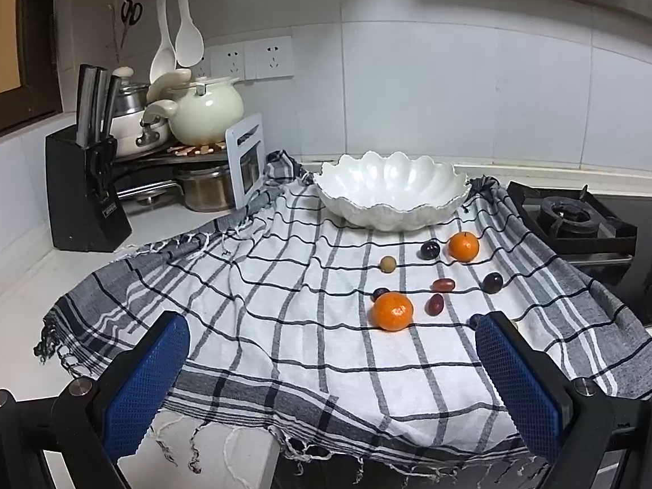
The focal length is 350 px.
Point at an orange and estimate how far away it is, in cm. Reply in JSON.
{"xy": [391, 313], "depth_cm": 35.8}
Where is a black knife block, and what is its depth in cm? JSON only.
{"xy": [89, 219], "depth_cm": 50.1}
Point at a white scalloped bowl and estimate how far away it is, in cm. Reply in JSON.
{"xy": [381, 193], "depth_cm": 69.1}
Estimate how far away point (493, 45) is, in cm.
61.7
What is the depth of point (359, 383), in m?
0.301
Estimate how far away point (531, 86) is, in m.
0.642
